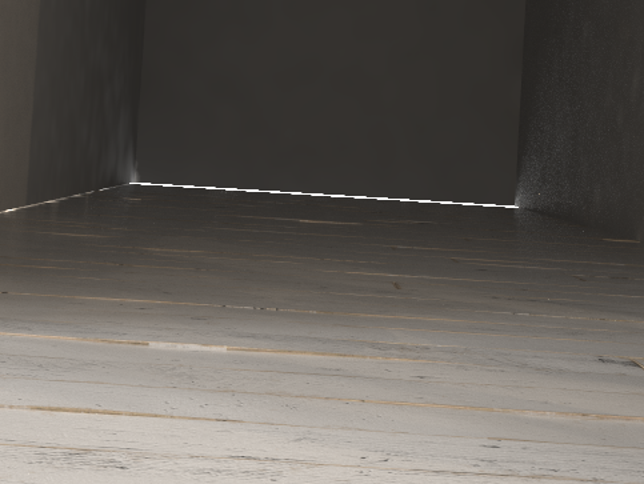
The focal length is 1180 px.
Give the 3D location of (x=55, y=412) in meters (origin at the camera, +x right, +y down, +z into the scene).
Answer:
(-0.31, 0.19, 1.38)

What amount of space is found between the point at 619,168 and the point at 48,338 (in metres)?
4.18

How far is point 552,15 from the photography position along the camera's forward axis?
7.18 m

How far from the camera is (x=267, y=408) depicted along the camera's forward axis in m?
1.47

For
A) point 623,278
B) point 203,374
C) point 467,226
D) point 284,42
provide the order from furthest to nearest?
point 284,42
point 467,226
point 623,278
point 203,374

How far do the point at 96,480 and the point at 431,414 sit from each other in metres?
0.52

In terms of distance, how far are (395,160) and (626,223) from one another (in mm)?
2906

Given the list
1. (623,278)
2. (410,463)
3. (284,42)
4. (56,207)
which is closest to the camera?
(410,463)

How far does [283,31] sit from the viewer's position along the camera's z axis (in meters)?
8.09

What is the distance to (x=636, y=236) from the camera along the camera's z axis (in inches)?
208

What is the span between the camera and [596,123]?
19.8 feet

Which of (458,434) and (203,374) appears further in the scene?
(203,374)

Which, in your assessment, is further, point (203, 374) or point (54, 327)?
point (54, 327)

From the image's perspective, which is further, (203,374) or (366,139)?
(366,139)

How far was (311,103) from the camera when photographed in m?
8.14

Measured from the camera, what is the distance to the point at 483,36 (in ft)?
26.6

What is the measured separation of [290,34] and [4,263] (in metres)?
5.51

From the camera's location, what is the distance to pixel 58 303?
2.24 metres

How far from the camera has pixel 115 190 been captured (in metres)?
6.88

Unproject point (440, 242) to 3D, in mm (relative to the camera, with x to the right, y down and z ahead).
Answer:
(439, -4, 4419)

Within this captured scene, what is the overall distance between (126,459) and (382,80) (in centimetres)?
708

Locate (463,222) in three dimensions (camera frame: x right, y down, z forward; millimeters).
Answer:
(694, -103, 5853)

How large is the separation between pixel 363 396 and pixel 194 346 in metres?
0.38
